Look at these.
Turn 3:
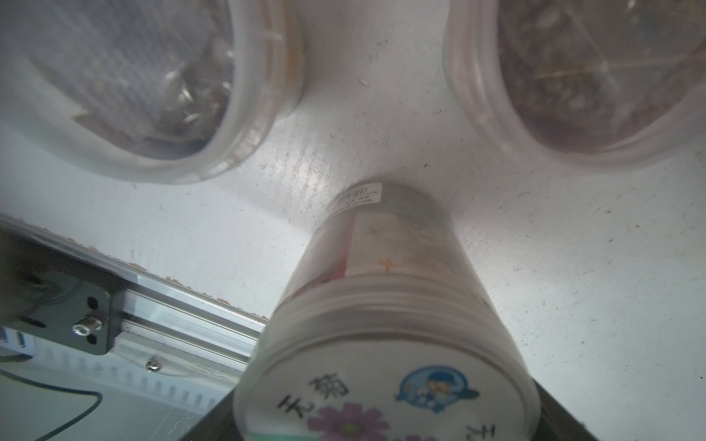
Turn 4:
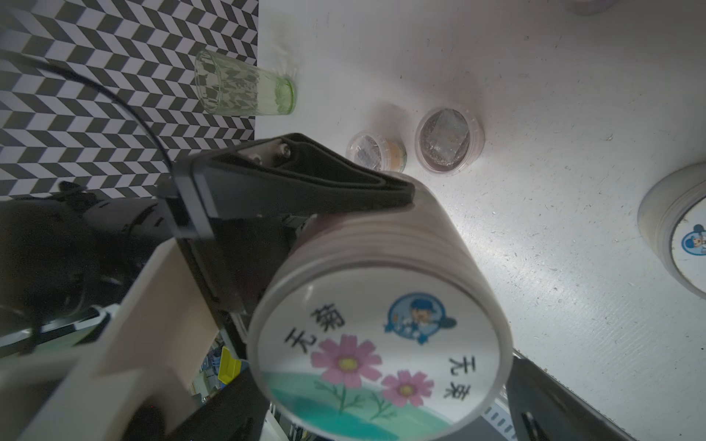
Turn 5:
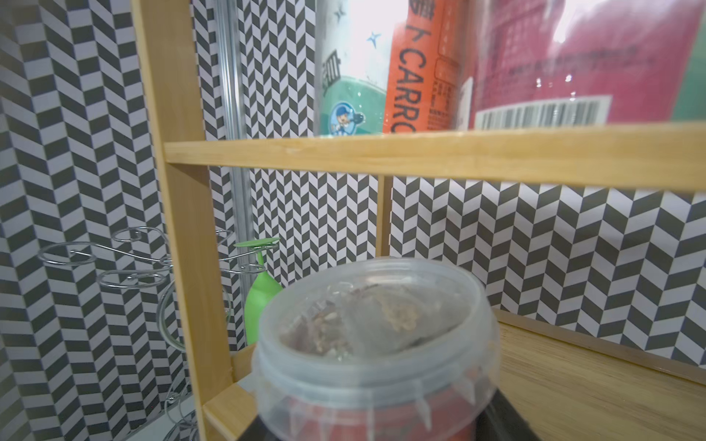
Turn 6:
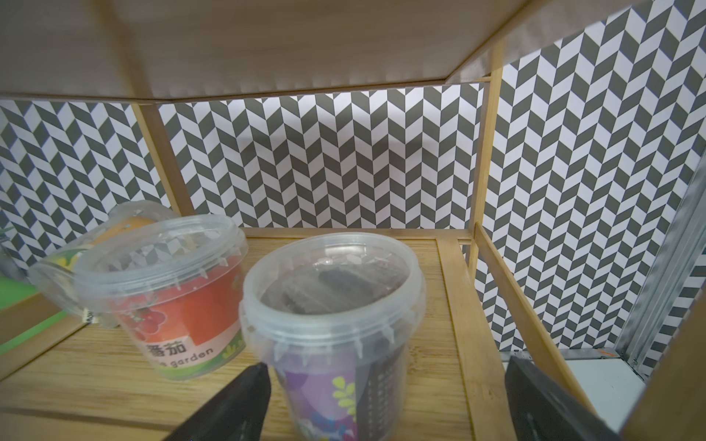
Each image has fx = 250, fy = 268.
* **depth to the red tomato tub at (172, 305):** 12cm.
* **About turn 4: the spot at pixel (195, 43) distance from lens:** 45cm.
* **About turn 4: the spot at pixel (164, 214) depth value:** 10cm.
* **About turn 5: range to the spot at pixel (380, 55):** 10cm.
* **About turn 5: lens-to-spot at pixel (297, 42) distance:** 47cm.
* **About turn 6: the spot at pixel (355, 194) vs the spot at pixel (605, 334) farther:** The spot at pixel (605, 334).
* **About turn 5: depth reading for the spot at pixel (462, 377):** 8cm.
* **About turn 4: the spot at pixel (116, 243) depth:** 13cm.
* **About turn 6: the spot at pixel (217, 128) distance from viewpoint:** 37cm.
